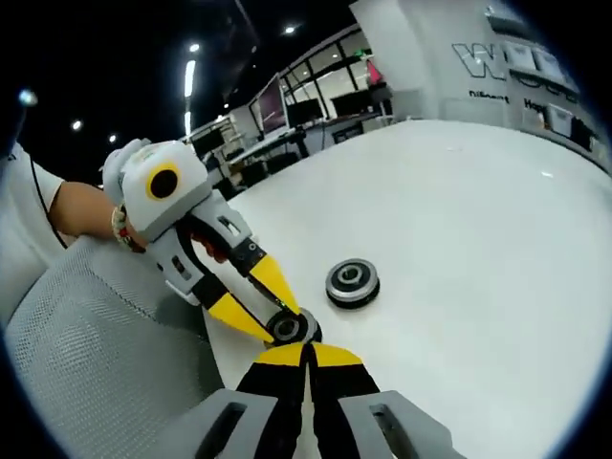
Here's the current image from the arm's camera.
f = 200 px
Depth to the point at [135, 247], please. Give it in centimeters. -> The point at [135, 247] sits about 17.9 cm away.
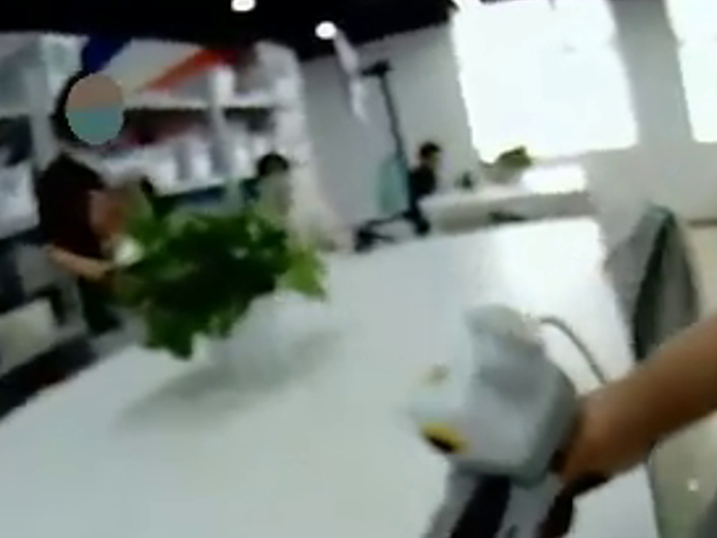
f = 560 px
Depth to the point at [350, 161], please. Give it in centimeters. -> The point at [350, 161] sits about 519.8 cm away.
